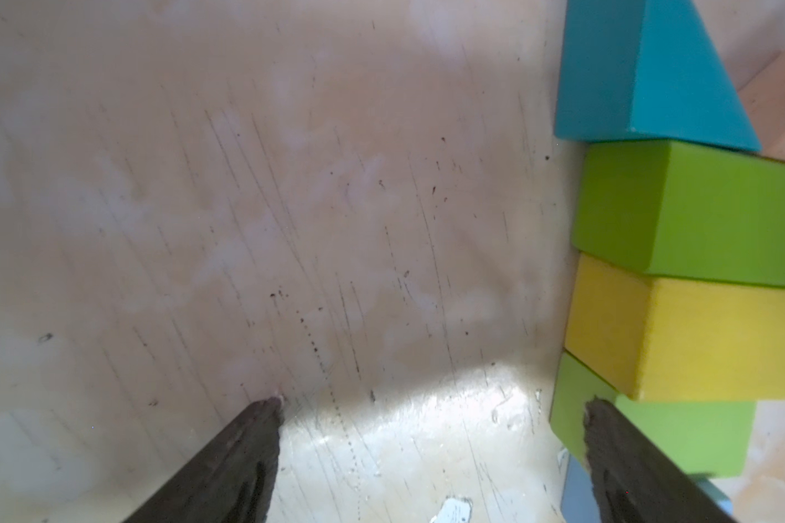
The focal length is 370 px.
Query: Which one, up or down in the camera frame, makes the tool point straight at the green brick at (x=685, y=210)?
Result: up
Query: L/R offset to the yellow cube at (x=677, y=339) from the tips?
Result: 6.1 cm to the right
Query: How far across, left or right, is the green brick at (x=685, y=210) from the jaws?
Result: 6.0 cm to the right
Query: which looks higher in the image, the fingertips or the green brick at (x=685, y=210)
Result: the green brick at (x=685, y=210)
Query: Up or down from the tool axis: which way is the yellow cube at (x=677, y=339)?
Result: up
